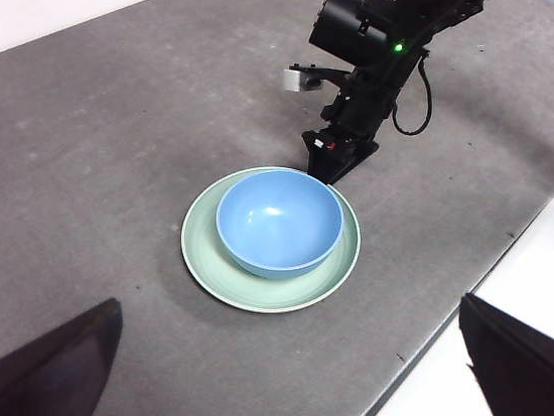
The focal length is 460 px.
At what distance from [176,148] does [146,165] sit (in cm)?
4.8

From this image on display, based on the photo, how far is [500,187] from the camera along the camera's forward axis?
0.594 m

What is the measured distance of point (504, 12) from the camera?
2.919ft

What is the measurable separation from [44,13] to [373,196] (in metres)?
0.637

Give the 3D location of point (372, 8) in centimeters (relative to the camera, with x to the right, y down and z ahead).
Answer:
(9.7, -20.3, 46.0)

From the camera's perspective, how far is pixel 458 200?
1.900 feet

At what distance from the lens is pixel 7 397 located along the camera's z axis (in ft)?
0.271

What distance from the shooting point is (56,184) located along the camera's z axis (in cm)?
58.6

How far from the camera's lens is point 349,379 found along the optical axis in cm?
43.7

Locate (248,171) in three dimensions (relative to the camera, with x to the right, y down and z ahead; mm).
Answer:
(-37, -47, 587)

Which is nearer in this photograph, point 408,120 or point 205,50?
point 408,120

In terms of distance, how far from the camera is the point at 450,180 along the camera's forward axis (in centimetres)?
60.1

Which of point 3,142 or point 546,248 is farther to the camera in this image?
point 3,142

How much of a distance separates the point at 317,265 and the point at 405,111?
0.330 meters

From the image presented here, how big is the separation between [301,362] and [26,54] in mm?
669

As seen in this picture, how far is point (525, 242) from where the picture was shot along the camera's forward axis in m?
0.540

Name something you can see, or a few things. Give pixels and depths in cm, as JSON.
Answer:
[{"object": "bowl", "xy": [277, 221], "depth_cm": 54.8}]

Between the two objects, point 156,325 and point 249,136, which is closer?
point 156,325
